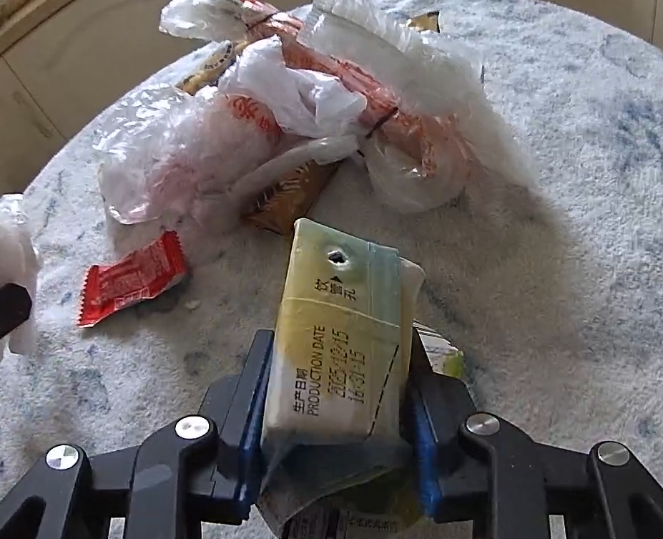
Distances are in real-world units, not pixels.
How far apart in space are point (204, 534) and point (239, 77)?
0.174 meters

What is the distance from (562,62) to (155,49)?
2.747ft

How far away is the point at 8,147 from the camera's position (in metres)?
0.801

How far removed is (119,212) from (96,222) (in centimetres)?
9.6

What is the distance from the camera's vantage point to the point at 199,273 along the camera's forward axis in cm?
20.6

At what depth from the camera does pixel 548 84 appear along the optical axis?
0.208 metres

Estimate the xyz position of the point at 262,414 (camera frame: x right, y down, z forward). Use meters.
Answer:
(-0.015, 0.031, 0.090)

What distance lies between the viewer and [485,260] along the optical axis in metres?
0.165

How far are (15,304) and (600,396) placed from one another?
23.5cm

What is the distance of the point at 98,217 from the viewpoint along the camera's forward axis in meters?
0.260

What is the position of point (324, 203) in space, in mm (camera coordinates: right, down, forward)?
(-3, -31, 206)

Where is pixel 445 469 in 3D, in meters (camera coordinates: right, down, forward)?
(0.021, 0.037, 0.074)

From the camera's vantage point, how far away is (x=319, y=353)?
90 mm

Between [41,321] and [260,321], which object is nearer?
[260,321]

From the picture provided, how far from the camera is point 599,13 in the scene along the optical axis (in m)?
0.796

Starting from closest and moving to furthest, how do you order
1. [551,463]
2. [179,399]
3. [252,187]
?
[551,463] → [179,399] → [252,187]

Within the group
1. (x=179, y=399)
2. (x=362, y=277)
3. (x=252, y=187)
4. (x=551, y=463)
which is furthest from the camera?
(x=252, y=187)

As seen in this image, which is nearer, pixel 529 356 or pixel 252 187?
pixel 529 356

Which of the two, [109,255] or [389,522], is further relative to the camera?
[109,255]

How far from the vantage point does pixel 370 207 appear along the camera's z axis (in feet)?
0.646

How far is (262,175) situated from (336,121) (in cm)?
4.5

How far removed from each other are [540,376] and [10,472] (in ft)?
0.828

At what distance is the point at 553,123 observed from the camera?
0.191 m
